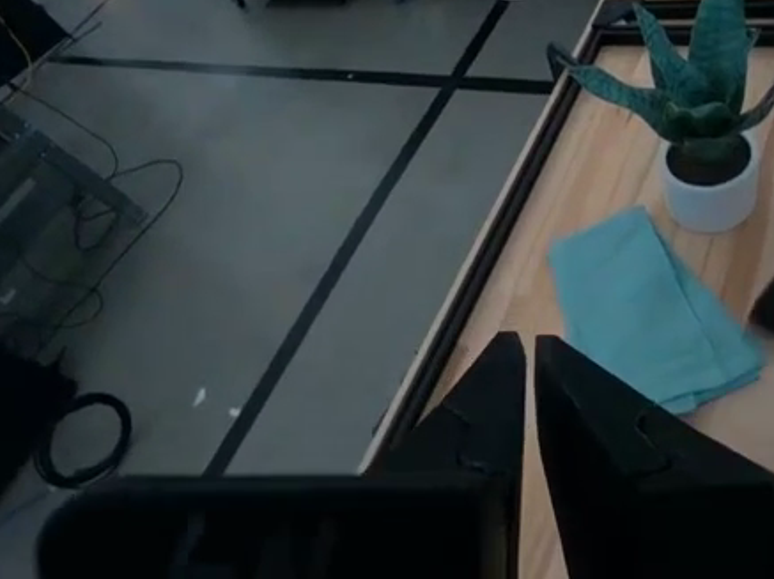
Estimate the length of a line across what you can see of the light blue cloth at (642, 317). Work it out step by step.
True size ≈ 23.0 cm
Edges: (572, 235), (712, 400)
Apparent size = √((712 - 572)² + (400 - 235)²) = 216 px
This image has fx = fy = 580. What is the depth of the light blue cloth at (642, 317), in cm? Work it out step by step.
Depth = focal length × true size / apparent size = 580 × 23.0 / 216 = 61.8 cm
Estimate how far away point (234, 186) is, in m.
2.412
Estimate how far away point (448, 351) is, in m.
0.639
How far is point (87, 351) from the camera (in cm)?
214.5
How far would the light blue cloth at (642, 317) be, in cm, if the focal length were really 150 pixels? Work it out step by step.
Depth = focal length × true size / apparent size = 150 × 23.0 / 216 = 16.0 cm
